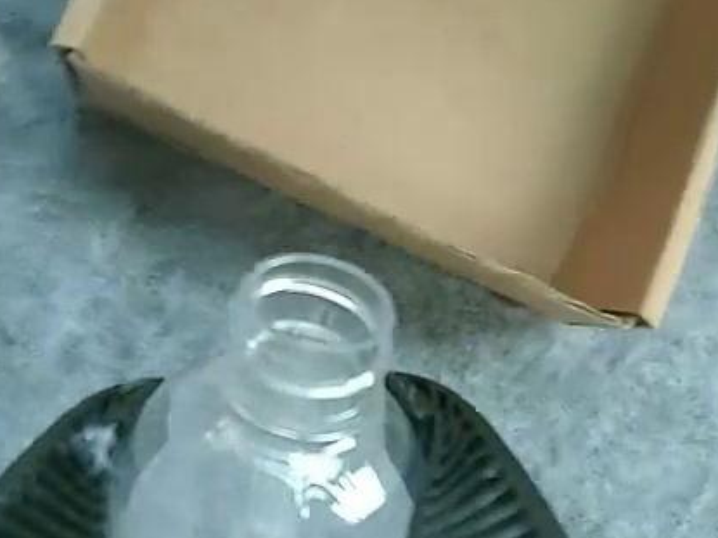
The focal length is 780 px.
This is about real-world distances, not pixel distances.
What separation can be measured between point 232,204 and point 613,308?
3.99 inches

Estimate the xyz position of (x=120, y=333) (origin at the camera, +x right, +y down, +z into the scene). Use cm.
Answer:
(-6.3, 1.7, 20.2)

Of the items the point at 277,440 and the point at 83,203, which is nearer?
the point at 277,440

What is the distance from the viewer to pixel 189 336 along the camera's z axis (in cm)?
20.6

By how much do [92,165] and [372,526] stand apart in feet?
0.443

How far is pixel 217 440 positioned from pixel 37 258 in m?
0.114

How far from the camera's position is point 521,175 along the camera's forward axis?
231 millimetres

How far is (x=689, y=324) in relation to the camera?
23.8cm

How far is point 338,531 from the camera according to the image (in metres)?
0.109

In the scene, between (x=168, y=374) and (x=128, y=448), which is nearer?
(x=128, y=448)

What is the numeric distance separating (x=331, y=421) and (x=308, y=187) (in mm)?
89

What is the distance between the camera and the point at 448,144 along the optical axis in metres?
0.227

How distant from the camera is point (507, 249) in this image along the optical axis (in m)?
0.228

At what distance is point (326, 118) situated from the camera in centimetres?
21.9

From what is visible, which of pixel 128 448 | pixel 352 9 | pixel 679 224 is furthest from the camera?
pixel 352 9

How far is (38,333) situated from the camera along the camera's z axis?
0.198m

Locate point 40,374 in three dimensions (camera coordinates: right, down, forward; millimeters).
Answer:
(-82, 27, 197)

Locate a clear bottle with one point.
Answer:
(303, 333)
